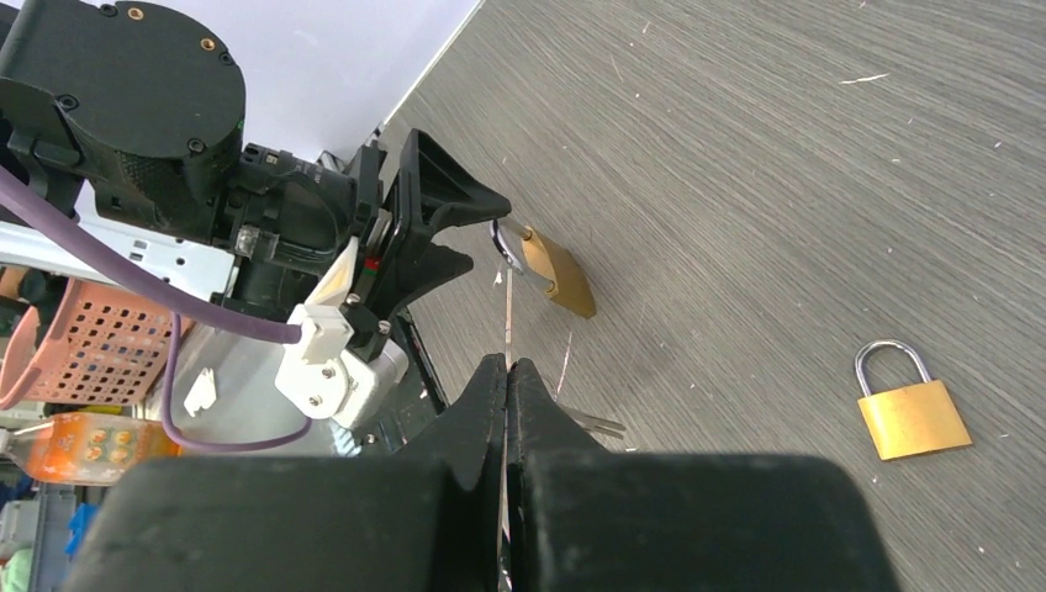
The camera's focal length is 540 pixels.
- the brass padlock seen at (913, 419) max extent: 6 cm
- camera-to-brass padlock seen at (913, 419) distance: 25 cm
